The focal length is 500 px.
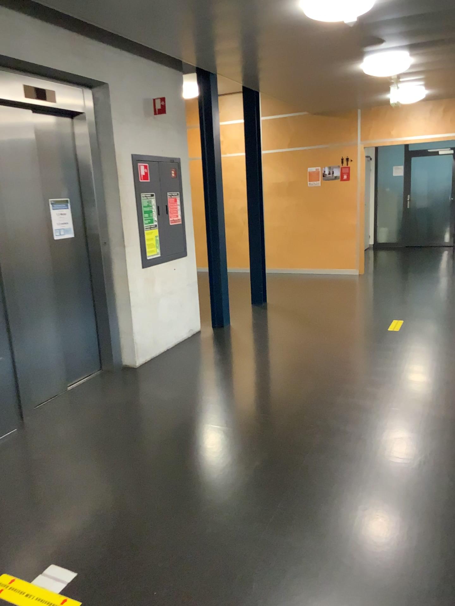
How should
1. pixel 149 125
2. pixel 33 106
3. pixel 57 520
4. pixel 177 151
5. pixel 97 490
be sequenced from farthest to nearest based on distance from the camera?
pixel 177 151
pixel 149 125
pixel 33 106
pixel 97 490
pixel 57 520

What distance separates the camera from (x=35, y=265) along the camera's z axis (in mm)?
3564

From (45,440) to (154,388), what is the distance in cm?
99

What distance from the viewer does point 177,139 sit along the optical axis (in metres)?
4.93

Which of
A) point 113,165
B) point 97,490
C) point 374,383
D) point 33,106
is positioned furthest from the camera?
point 113,165

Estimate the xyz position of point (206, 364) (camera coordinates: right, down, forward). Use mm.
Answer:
(-176, 592, 4359)

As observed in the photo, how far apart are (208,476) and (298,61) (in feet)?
11.9

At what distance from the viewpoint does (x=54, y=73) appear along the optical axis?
11.4ft

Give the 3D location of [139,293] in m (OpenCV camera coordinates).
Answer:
(-0.76, -0.02, 4.43)

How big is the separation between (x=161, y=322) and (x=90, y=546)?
2760mm

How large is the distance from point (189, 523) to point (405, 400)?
1809 mm

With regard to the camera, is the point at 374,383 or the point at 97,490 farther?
the point at 374,383

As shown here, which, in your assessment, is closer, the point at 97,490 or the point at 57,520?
the point at 57,520

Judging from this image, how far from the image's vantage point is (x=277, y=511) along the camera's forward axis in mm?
2293

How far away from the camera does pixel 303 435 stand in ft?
9.78

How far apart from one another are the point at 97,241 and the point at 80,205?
32 centimetres

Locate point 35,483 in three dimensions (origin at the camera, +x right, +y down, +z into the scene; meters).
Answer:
(-0.99, 0.97, 2.62)

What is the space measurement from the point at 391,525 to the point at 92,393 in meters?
2.40

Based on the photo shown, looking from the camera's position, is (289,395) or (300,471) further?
(289,395)

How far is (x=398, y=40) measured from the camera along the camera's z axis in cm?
388

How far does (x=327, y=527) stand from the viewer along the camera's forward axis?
2162mm

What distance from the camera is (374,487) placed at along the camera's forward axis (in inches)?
95.6

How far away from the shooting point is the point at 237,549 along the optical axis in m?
2.06
